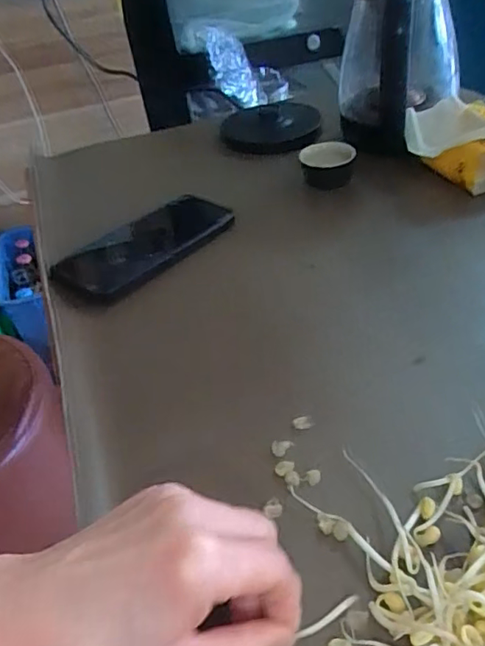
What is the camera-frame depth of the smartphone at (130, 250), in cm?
49.4
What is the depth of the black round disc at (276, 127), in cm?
68.1
